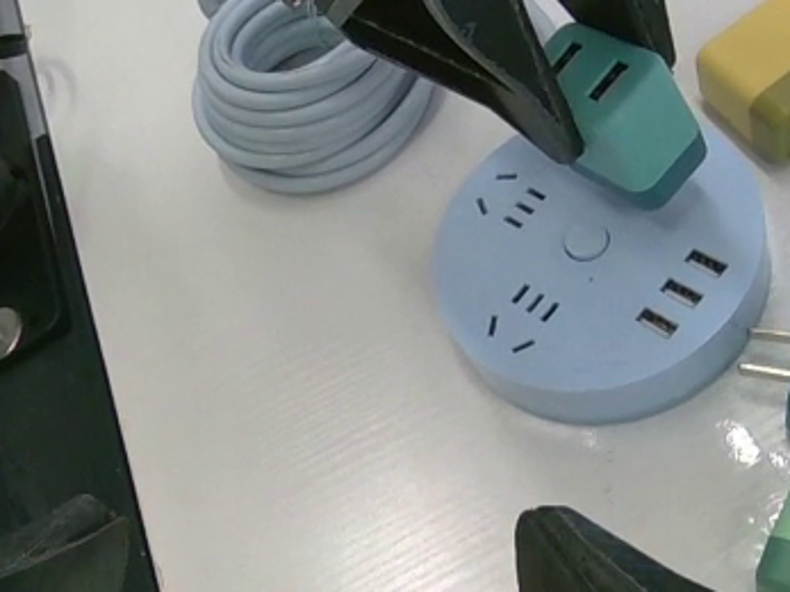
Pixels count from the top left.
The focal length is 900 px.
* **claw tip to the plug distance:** 15 cm
